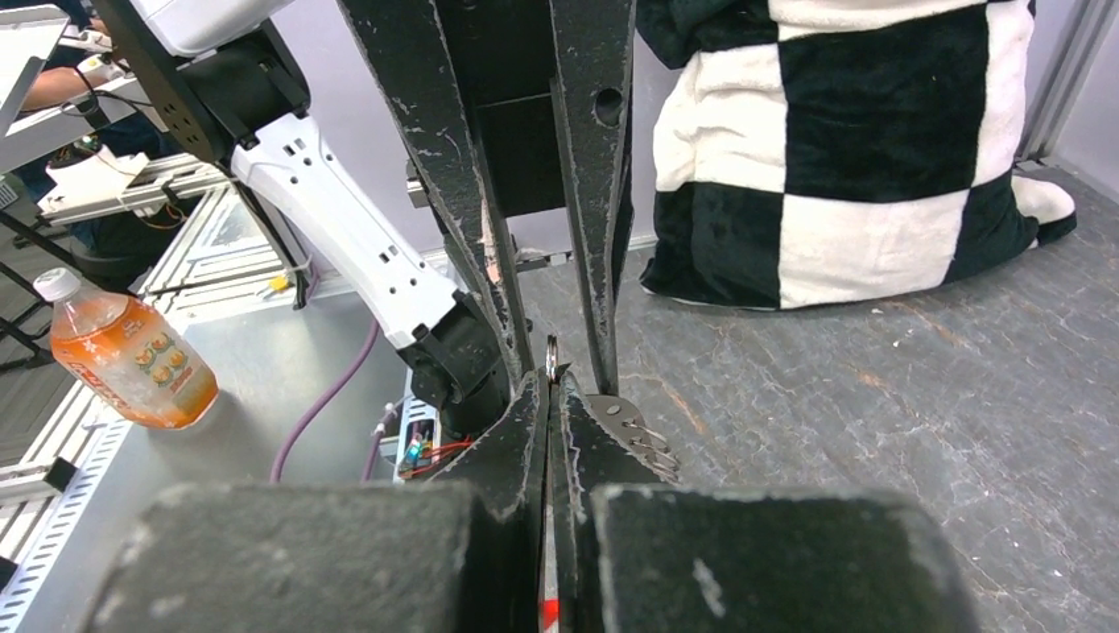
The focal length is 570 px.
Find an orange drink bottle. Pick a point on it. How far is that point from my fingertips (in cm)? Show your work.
Where the fingertips would meet: at (550, 382), depth ≈ 15.0 cm
Orange drink bottle: at (118, 346), depth ≈ 55.3 cm
Ahead = object depth - fingertip depth = 55.3 - 15.0 = 40.3 cm
Right of the fingertips ≈ -42.8 cm
Down from the fingertips ≈ 1.0 cm
Total distance = sqrt(ahead^2 + right^2 + down^2) = sqrt(40.3^2 + (-42.8)^2 + 1.0^2) = 58.8 cm
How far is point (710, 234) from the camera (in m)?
0.60
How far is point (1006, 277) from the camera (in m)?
0.59
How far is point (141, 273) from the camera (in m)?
1.40
